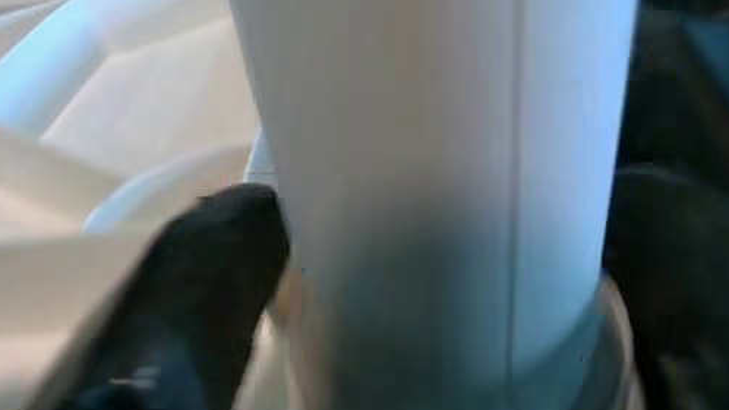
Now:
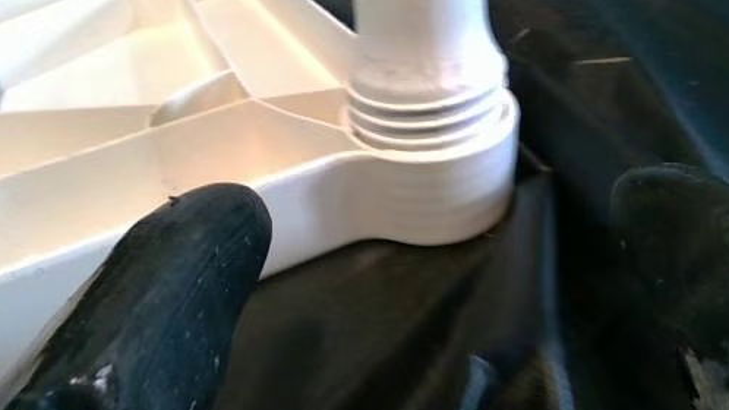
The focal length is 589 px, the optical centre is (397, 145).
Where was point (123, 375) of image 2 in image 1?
on the gripper
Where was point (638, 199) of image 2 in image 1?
on the gripper
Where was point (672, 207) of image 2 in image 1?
on the gripper
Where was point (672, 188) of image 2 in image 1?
on the gripper
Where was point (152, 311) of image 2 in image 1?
on the gripper
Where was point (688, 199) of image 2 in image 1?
on the gripper
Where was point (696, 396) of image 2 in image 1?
on the gripper
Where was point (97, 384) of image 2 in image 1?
on the gripper
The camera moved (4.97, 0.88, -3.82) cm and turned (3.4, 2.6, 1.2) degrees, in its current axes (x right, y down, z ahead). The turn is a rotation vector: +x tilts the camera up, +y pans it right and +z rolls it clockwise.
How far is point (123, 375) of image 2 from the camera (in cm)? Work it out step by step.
Same point in image 1: it moves with the camera, so can't triangulate
Depth ≈ 5.8 cm
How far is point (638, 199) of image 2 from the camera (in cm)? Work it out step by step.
Same point in image 1: it moves with the camera, so can't triangulate
Depth ≈ 9.2 cm
